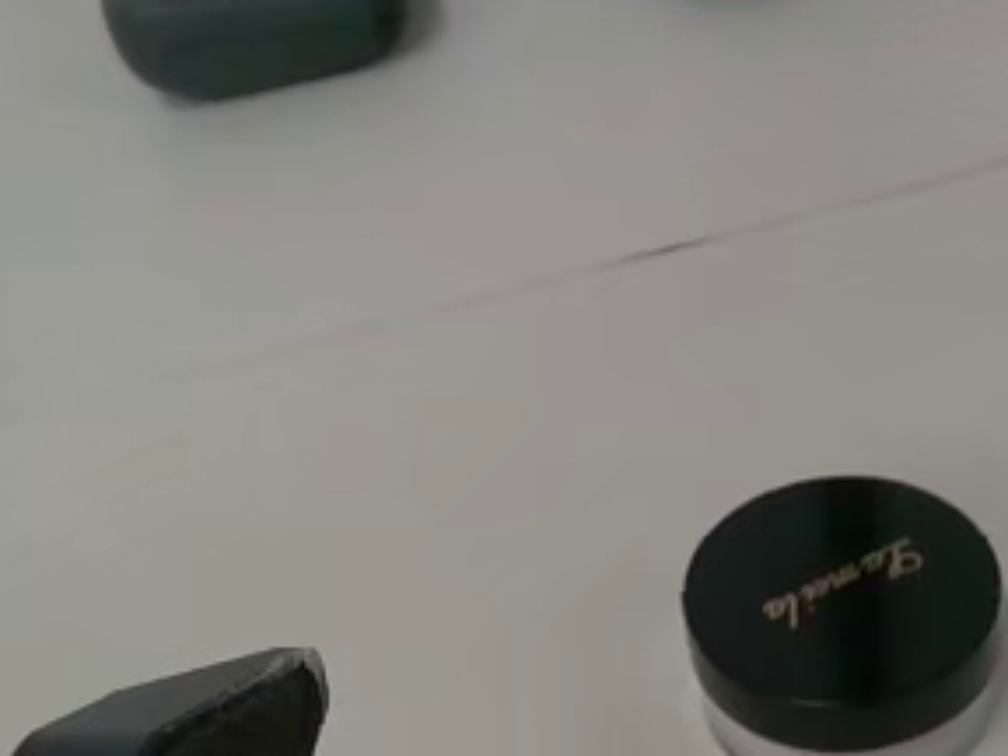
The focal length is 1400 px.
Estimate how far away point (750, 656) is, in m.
0.219
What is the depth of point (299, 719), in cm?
9.4
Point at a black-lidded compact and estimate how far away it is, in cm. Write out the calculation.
Pixel: (845, 593)
Edges: (691, 637), (999, 637)
Span in the image = 999 - 691 = 308 px
True span: about 4.8 cm
Depth = focal length * true span / span in the image = 1400 * 4.8 / 308 = 21.8 cm
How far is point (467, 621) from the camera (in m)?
0.265
